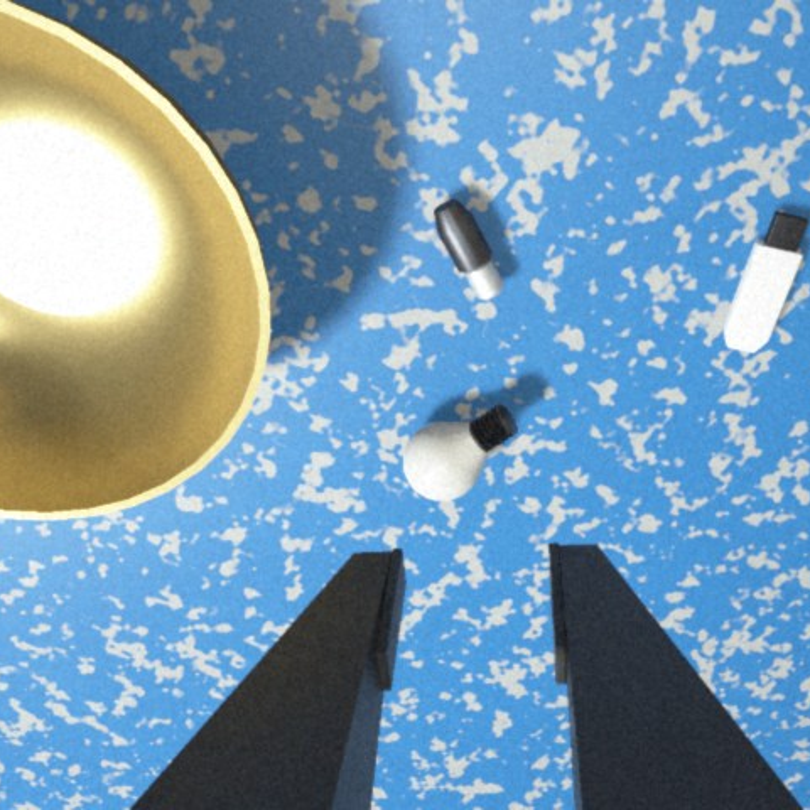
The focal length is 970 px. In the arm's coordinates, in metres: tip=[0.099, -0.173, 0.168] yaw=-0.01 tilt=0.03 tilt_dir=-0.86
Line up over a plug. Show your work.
Plug: at (468, 248)
Where the gripper would land: (479, 200)
Offset right in the image ≈ -0.005 m
Offset up in the image ≈ -0.013 m
Image right, in the arm's axes = (cos(yaw), sin(yaw)) = (cos(-0.01), sin(-0.01)) = (1.000, -0.010)
Image up, in the arm's axes = (-sin(yaw), cos(yaw)) = (0.010, 1.000)
Move = offset right × image right + offset up × image up = -0.005 × (1.000, -0.010) + (-0.013) × (0.010, 1.000) = (-0.005, -0.013) m
New position = tip + move = (0.099, -0.173) + (-0.005, -0.013) = (0.094, -0.186) m
Distance to move = √((-0.005)² + (-0.013)²) = 0.014 m
Lined up before the move (within 0.02 m)? 0.014 < 0.02, so yes
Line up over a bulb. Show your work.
Bulb: at (454, 453)
Where the gripper would land: (479, 200)
Offset right in the image ≈ -0.014 m
Offset up in the image ≈ -0.089 m
Image right, in the arm's axes = (cos(yaw), sin(yaw)) = (cos(-0.01), sin(-0.01)) = (1.000, -0.010)
Image up, in the arm's axes = (-sin(yaw), cos(yaw)) = (0.010, 1.000)
Move = offset right × image right + offset up × image up = -0.014 × (1.000, -0.010) + (-0.089) × (0.010, 1.000) = (-0.015, -0.089) m
New position = tip + move = (0.099, -0.173) + (-0.015, -0.089) = (0.084, -0.262) m
Distance to move = √((-0.015)² + (-0.089)²) = 0.090 m
Lined up before the move (within 0.02 m)? 0.090 ≥ 0.02, so no
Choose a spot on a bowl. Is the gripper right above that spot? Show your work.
Bowl: at (107, 279)
Where the gripper would land: (479, 200)
Offset right in the image ≈ -0.135 m
Offset up in the image ≈ -0.022 m
Image right, in the arm's axes = (cos(yaw), sin(yaw)) = (cos(-0.01), sin(-0.01)) = (1.000, -0.010)
Image up, in the arm's axes = (-sin(yaw), cos(yaw)) = (0.010, 1.000)
Move = offset right × image right + offset up × image up = -0.135 × (1.000, -0.010) + (-0.022) × (0.010, 1.000) = (-0.135, -0.021) m
New position = tip + move = (0.099, -0.173) + (-0.135, -0.021) = (-0.036, -0.194) m
Distance to move = √((-0.135)² + (-0.021)²) = 0.137 m
Lined up (within 0.02 m)? 0.137 ≥ 0.02, so no
